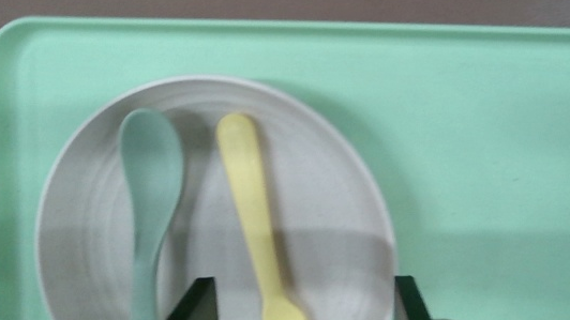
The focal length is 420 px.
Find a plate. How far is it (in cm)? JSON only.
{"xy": [333, 226], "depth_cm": 23.1}
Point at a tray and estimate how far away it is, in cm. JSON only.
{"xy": [514, 145], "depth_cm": 21.9}
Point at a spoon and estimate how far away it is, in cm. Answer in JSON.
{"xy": [152, 156], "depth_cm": 22.4}
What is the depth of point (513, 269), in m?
0.22
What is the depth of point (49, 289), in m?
0.23
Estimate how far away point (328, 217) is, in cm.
23.0
